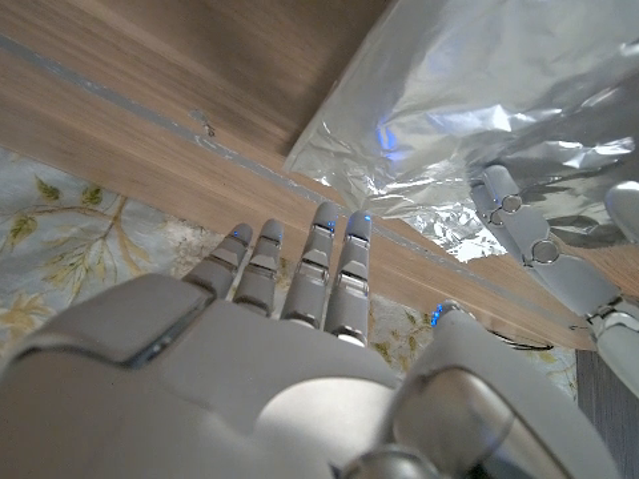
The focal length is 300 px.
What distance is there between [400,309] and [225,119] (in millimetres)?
553

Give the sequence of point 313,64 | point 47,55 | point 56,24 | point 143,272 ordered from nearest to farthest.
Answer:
1. point 313,64
2. point 56,24
3. point 47,55
4. point 143,272

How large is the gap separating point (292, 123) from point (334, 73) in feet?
0.17

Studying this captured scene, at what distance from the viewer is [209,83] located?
0.627ft

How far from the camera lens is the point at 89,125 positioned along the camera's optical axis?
280 millimetres

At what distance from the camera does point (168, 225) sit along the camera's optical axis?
467mm

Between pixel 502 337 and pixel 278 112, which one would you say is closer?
pixel 278 112

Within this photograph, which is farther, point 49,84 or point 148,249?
point 148,249

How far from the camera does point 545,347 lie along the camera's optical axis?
0.68 m

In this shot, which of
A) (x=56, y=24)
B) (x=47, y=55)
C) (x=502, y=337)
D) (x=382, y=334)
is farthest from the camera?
(x=502, y=337)

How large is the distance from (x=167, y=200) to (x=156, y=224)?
0.214 feet

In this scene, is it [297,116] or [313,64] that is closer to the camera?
[313,64]

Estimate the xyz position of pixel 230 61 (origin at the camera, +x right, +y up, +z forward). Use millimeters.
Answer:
(-50, 93, 171)

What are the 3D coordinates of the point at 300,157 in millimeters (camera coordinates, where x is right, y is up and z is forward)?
(-15, 60, 237)

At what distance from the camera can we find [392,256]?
0.40 meters

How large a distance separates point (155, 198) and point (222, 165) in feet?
0.64

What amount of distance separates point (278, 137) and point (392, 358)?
498 mm

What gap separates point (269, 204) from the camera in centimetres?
34.2

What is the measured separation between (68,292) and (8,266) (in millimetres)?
71

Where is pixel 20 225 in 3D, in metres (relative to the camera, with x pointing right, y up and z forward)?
(-0.389, 0.016, 0.390)

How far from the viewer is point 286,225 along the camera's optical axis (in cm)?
39.2

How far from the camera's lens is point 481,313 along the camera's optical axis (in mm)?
563

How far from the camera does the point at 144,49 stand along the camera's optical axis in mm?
181
